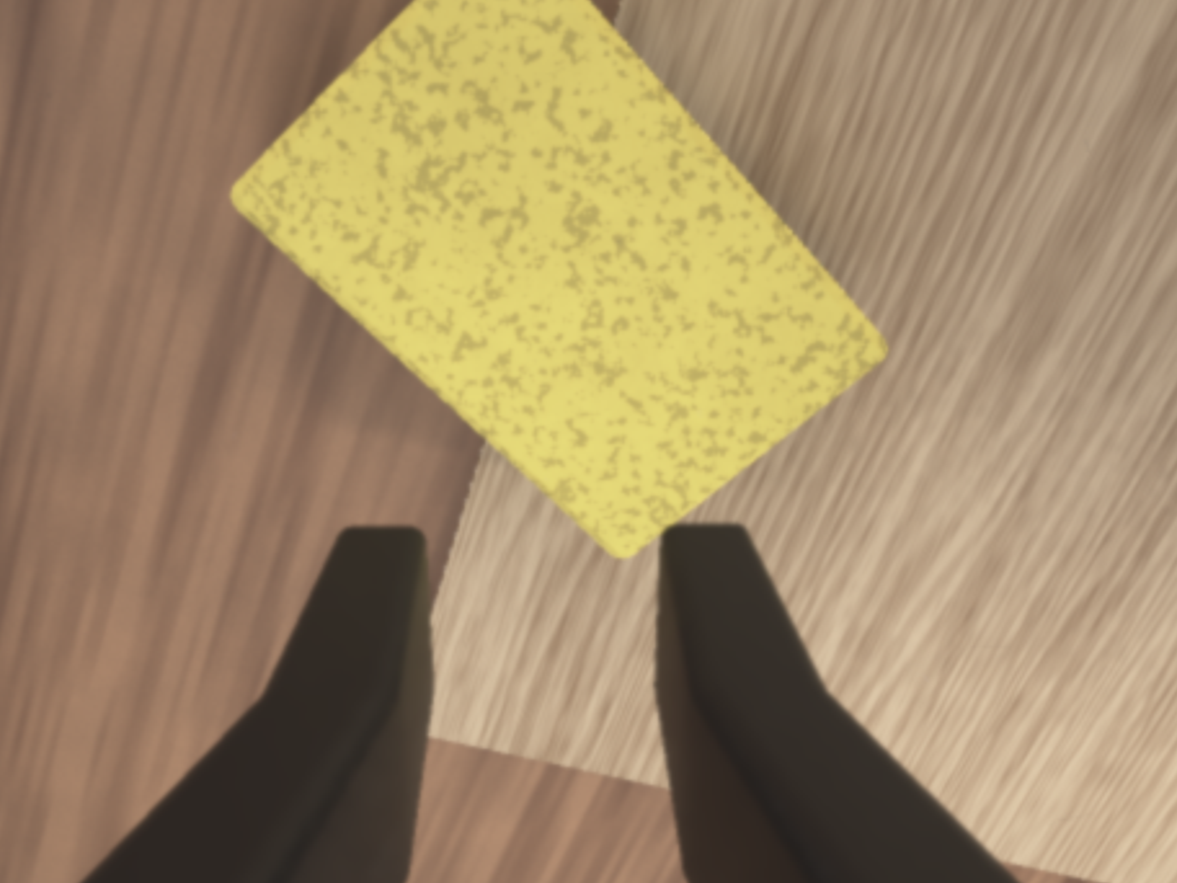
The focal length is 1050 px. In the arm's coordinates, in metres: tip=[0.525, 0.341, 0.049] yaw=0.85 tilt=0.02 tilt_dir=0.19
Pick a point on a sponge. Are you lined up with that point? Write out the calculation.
Sponge: pixel (558, 246)
Spot straight below the gripper: (535, 328)
Offset right in the picture ≈ 0.004 m
Offset up in the picture ≈ 0.015 m
Picture right, in the arm's axes = (cos(yaw), sin(yaw)) = (cos(0.85), sin(0.85)) = (0.660, 0.751)
Picture up, in the arm's axes = (-sin(yaw), cos(yaw)) = (-0.751, 0.660)
Move = offset right × picture right + offset up × picture up = 0.004 × (0.660, 0.751) + 0.015 × (-0.751, 0.660) = (-0.009, 0.013) m
New position = tip + move = (0.525, 0.341) + (-0.009, 0.013) = (0.516, 0.354) m
Distance to move = √((-0.009)² + 0.013²) = 0.016 m
Lined up (within 0.02 m)? 0.016 < 0.02, so yes
